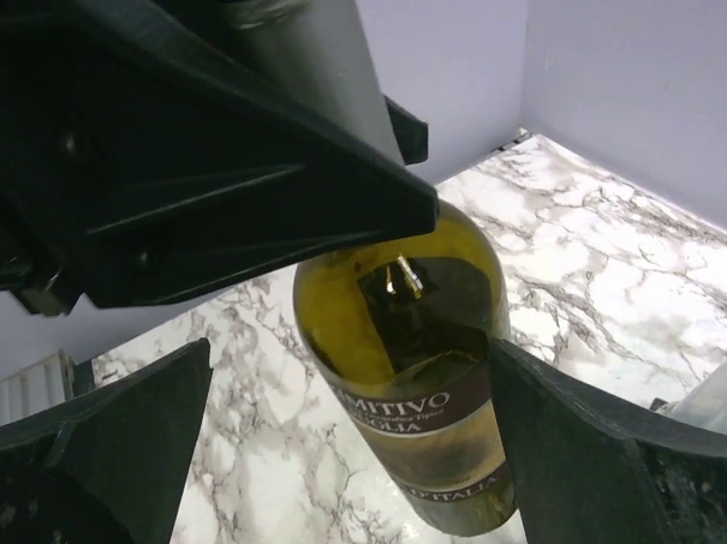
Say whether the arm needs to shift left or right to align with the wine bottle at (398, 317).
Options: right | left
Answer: right
